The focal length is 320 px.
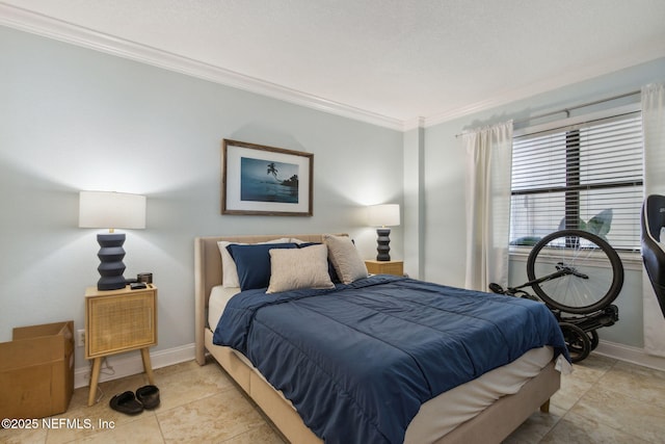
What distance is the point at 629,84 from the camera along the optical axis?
2.77 metres

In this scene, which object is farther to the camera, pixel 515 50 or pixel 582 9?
pixel 515 50

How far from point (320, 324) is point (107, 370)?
194 centimetres

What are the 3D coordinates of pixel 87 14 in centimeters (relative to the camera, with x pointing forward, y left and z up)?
(219, 169, 143)

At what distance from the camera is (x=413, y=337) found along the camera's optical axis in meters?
1.43

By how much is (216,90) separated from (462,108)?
2865 mm

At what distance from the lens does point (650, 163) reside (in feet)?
8.49

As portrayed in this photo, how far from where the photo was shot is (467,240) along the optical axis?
3.77 metres

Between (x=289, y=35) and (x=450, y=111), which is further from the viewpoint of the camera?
(x=450, y=111)

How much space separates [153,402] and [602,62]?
4.50 metres

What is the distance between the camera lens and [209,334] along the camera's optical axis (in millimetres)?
2643

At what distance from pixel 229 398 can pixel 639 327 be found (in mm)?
3390

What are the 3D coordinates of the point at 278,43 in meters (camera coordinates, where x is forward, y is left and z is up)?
(2.54, 0.43, 1.43)

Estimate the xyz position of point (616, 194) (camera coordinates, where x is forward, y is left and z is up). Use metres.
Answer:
(2.87, -2.57, 0.24)

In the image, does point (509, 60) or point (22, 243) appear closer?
point (22, 243)

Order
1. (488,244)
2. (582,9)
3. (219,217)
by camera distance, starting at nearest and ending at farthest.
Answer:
(582,9), (219,217), (488,244)

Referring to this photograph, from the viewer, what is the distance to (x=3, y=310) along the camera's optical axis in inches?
83.7

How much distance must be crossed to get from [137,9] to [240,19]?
674 mm

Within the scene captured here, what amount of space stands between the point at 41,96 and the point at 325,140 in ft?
8.17

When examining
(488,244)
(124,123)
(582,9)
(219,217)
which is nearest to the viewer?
(582,9)

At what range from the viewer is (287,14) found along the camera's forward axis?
220cm

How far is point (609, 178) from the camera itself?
115 inches

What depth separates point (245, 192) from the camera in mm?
3146
